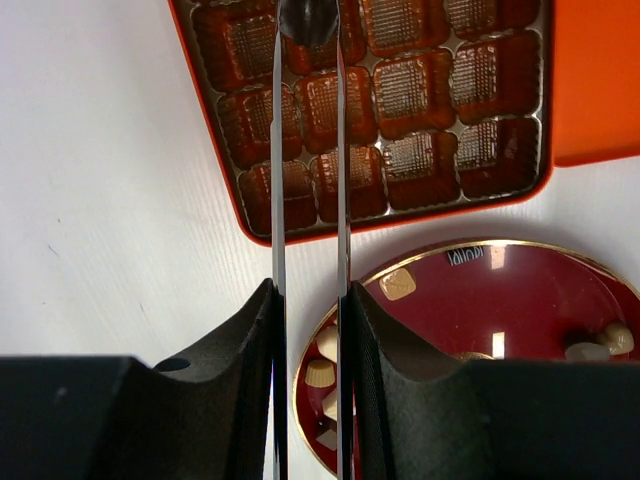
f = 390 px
> Compare the depth of point [116, 247] and point [546, 66]; which is closer to the camera?
point [546, 66]
> Not the pixel distance, the real one: how far is point [116, 247] from point [429, 82], in centimeters? Digits only.
25.7
> Point [20, 289] is how far from point [6, 167], in centimeters? Digits only.
10.7
> closer one? point [433, 402] / point [20, 289]
point [433, 402]
> Tell me whether point [429, 82] is closer to the camera than point [241, 401]. Write 1 for yes and 0 for no.
0
> How far does point [433, 402] sit from point [241, 401], in centimeters? Digits only.
3.4
